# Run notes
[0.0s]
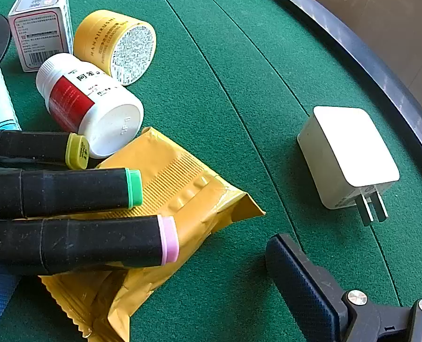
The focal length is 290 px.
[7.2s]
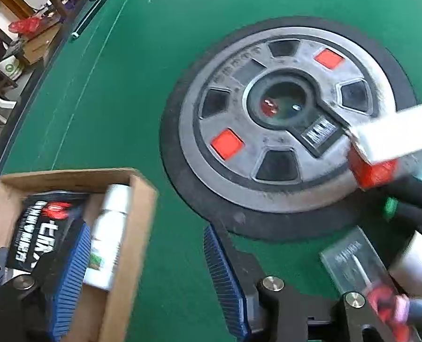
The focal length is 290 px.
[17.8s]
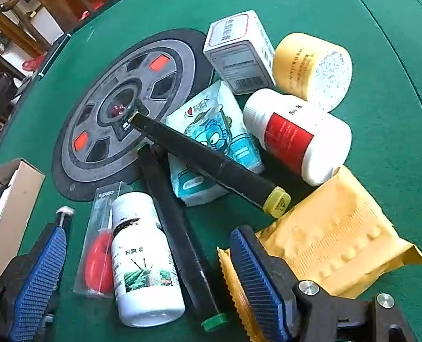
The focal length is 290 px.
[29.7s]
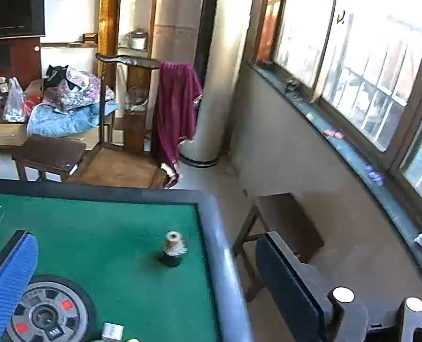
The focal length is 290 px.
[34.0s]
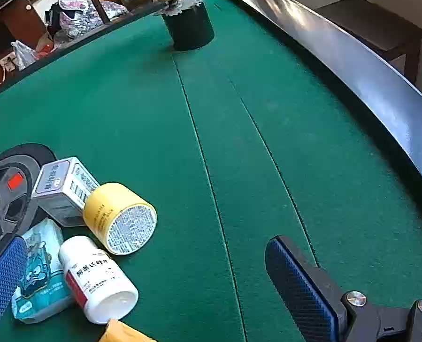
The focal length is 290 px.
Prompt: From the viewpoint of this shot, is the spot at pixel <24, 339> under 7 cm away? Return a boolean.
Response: False

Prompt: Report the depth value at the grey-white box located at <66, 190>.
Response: Around 18.4 cm.

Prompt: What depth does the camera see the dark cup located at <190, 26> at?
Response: Around 32.9 cm.

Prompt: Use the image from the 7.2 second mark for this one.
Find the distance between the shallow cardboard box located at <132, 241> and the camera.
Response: Around 20.3 cm.

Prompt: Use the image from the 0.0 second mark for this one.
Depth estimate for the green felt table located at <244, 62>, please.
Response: Around 21.9 cm.

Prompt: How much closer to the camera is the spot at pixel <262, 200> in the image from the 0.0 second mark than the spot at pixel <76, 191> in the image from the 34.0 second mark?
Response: 3.9 cm.

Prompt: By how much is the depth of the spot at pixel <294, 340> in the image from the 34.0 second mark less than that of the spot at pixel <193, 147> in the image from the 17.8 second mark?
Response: 4.0 cm.

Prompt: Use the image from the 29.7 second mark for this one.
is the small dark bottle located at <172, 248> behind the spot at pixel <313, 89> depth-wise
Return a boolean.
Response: False

